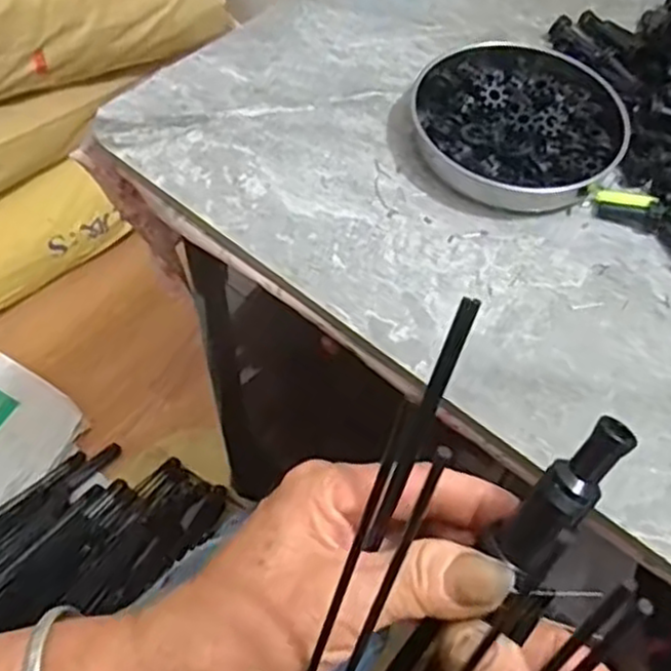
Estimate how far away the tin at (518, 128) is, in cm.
49.3
